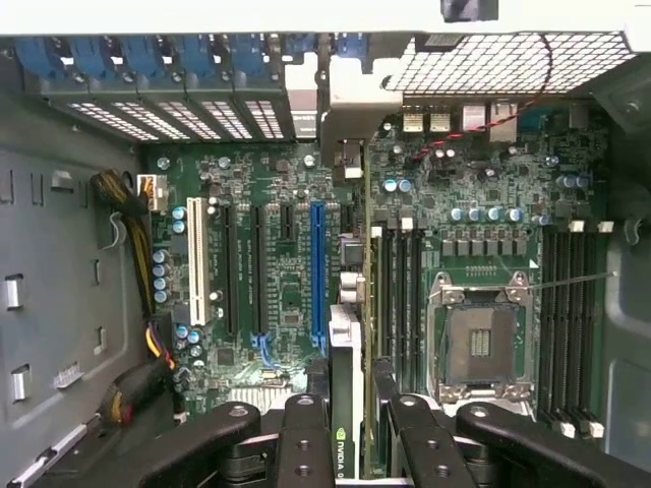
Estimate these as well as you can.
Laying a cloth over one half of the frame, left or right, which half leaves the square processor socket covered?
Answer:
Right
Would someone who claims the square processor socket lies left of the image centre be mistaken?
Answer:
Yes
